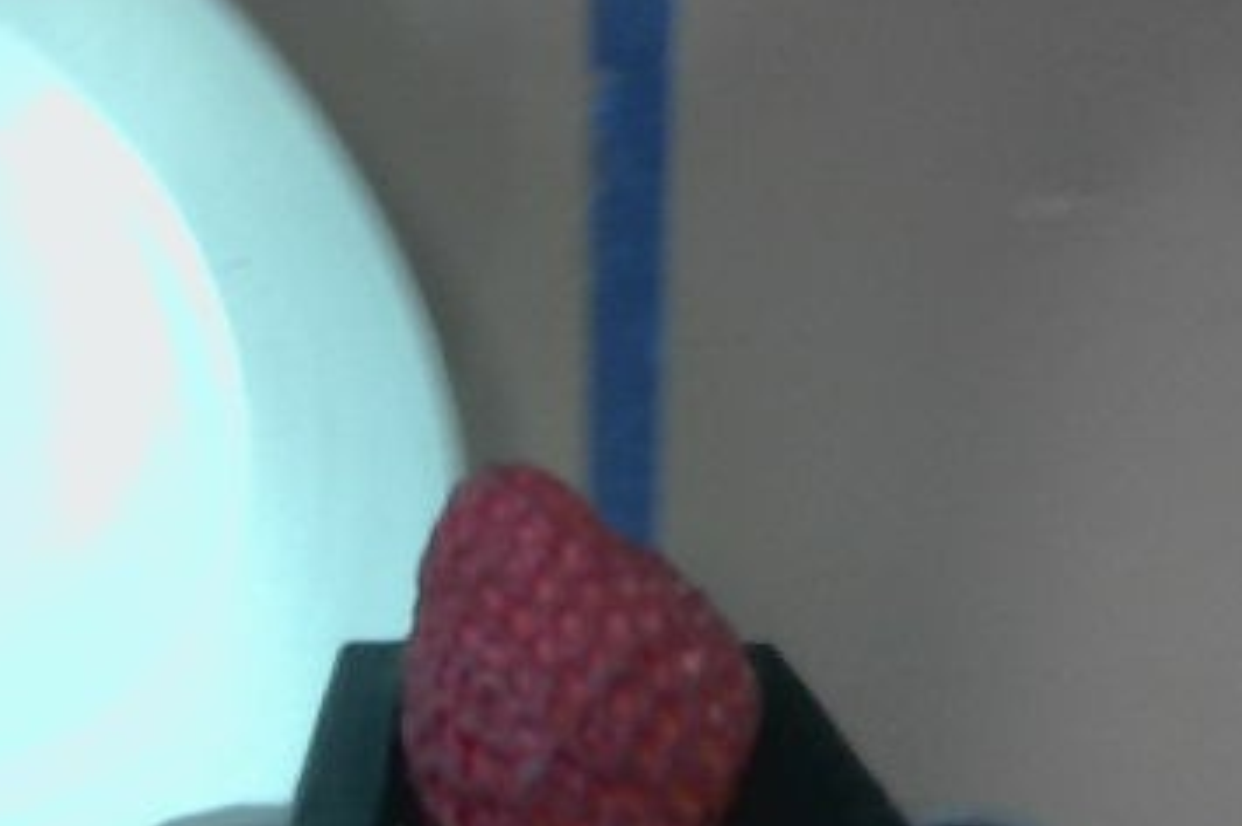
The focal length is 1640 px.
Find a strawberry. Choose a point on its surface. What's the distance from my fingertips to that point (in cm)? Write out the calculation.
Where the fingertips would meet: at (565, 744), depth ~ 15.9 cm
Strawberry: at (579, 694), depth ~ 12.2 cm
Ahead = object depth - fingertip depth = 12.2 - 15.9 = -3.7 cm
Right of the fingertips ~ -0.2 cm
Down from the fingertips ~ -1.3 cm
Distance = sqrt(ahead**2 + right**2 + down**2) = sqrt((-3.7)**2 + (-0.2)**2 + (-1.3)**2) = 3.9 cm
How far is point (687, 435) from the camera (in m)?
0.211
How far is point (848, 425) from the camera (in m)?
0.208
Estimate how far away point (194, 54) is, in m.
0.172
